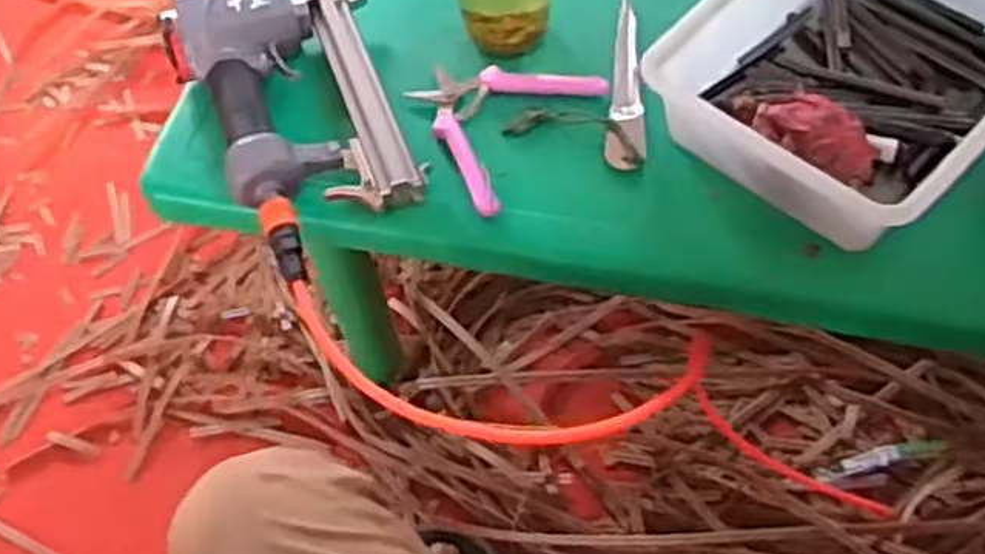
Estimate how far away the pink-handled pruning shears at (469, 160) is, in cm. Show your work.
Opposite edges: (457, 170), (606, 79)
Actual size across the view: about 13.5 cm
Size in the image = sqrt((606 - 457)^2 + (170 - 79)^2) = 175 px
Focal length: about 970 px
Depth = focal length * actual size / size in the image = 970 * 13.5 / 175 = 74.8 cm
